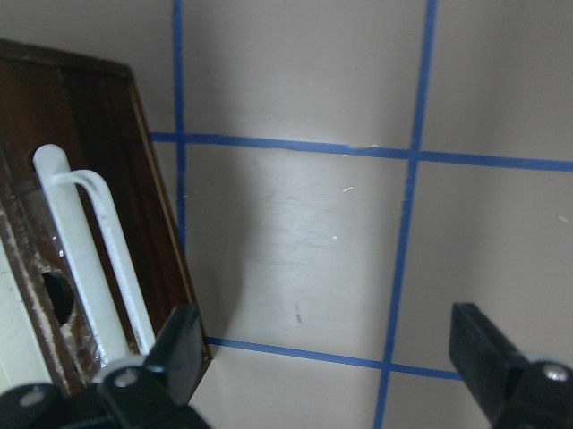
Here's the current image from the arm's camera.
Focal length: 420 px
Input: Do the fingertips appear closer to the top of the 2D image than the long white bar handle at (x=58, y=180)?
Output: No.
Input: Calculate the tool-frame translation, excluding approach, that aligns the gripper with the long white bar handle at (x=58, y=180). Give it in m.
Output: 0.176 m to the left, 0.033 m up.
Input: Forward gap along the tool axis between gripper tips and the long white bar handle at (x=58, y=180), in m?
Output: Approximately 0.133 m.
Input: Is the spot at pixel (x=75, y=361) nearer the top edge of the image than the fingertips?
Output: No.
